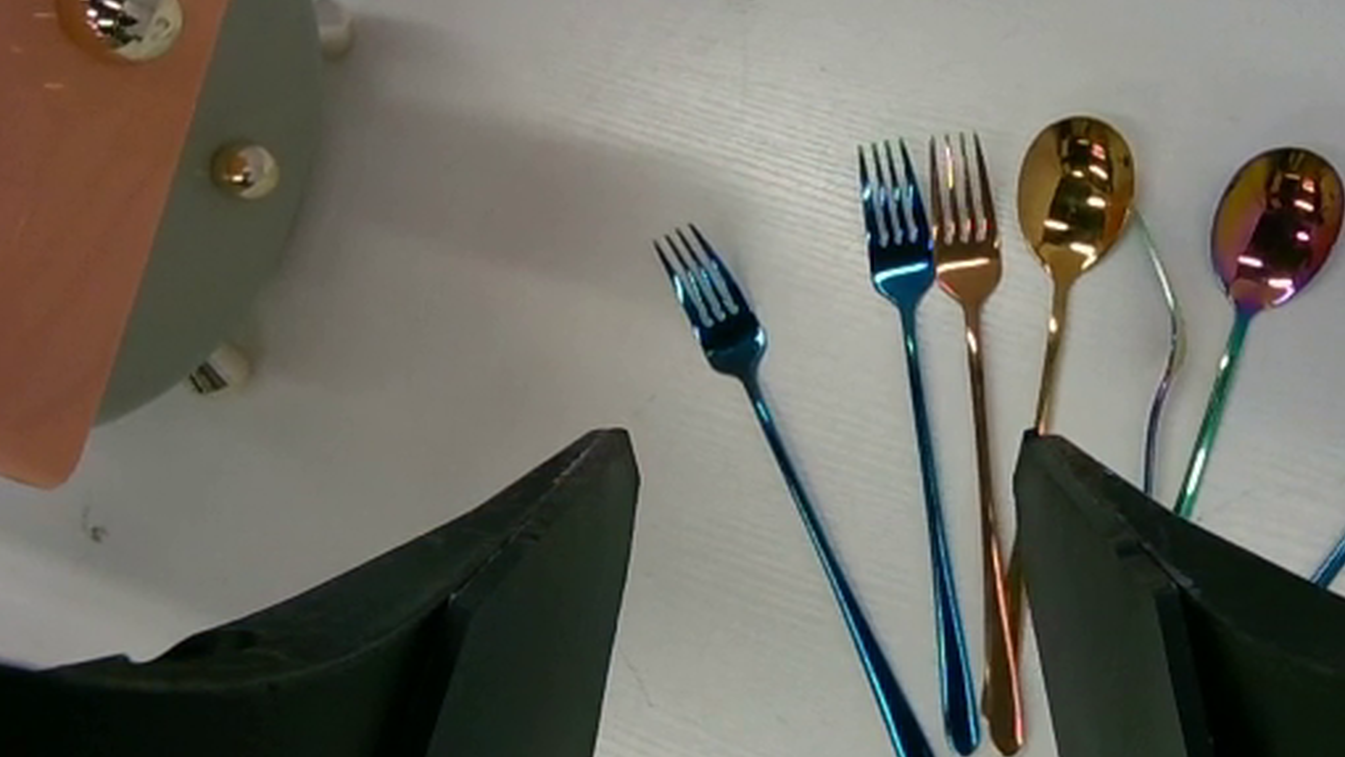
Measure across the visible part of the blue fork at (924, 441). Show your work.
Real size ≈ 21.8 cm
Edges: (887, 143), (963, 753)
Size in the image = sqrt((963 - 887)^2 + (753 - 143)^2) = 615 px
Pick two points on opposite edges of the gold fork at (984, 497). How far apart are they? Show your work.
Real size ≈ 21.7 cm
Edges: (960, 135), (1001, 751)
Size in the image = sqrt((1001 - 960)^2 + (751 - 135)^2) = 617 px
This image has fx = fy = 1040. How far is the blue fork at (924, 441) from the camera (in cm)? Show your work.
Depth = focal length * real size / size in the image = 1040 * 21.8 / 615 = 36.9 cm
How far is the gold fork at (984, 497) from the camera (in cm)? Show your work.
Depth = focal length * real size / size in the image = 1040 * 21.7 / 617 = 36.6 cm
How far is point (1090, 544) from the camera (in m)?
0.104
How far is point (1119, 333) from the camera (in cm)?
36.3
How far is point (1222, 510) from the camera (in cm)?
34.5
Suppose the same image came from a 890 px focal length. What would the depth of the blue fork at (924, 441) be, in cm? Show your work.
Depth = focal length * real size / size in the image = 890 * 21.8 / 615 = 31.5 cm
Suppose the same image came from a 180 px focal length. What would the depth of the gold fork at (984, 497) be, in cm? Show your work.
Depth = focal length * real size / size in the image = 180 * 21.7 / 617 = 6.3 cm
